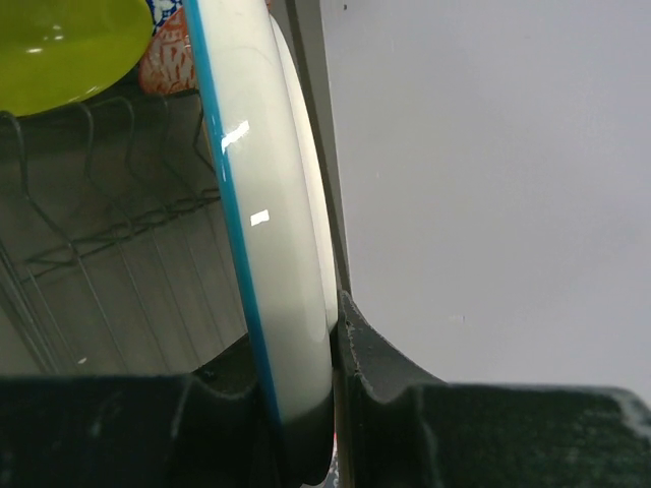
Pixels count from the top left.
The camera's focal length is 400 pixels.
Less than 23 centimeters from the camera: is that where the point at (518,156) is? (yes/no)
no
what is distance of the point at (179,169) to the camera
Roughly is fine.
36 centimeters
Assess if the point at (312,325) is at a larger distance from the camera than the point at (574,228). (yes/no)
no
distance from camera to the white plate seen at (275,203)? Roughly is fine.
7 centimeters
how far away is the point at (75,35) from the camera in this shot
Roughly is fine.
22 centimeters
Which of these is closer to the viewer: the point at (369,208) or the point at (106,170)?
the point at (106,170)
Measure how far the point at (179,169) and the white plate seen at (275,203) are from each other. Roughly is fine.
32 centimeters
